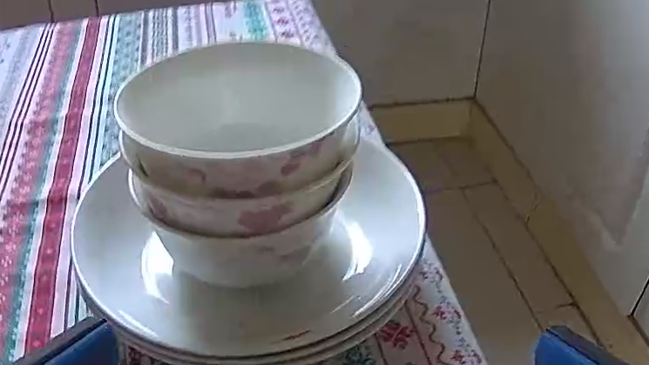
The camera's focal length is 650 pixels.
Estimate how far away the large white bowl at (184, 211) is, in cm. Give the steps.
Real span: about 8.6 cm
Edge pixels: (135, 200), (332, 197)
Span in pixels = sqrt((332 - 135)^2 + (200 - 197)^2) = 197 px
Distance from the camera = focal length * real span / span in pixels = 650 * 8.6 / 197 = 28.4 cm
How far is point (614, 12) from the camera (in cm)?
85.1
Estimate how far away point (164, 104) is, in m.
0.313
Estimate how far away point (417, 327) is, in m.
0.328
